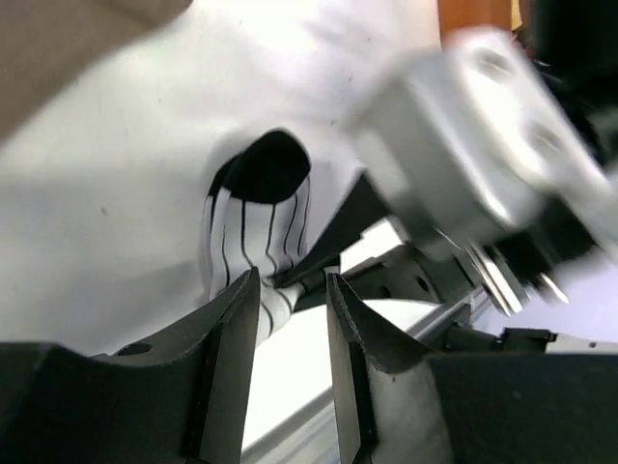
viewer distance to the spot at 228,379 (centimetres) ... 9.5
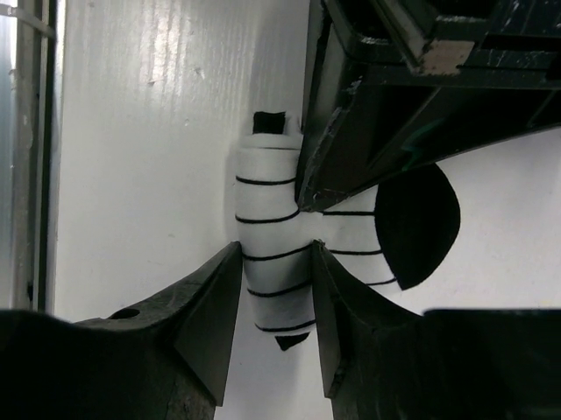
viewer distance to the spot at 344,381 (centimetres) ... 6.1
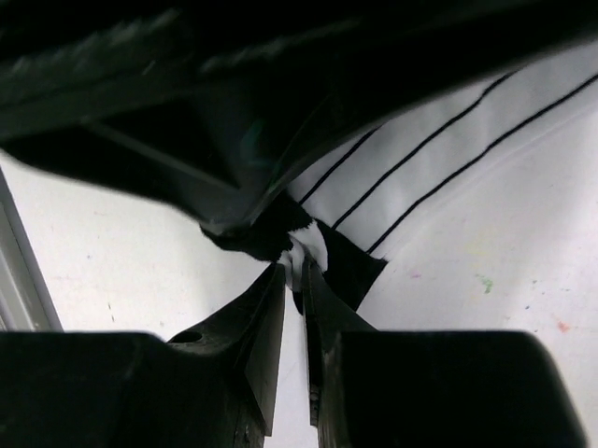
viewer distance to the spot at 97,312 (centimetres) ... 19.2
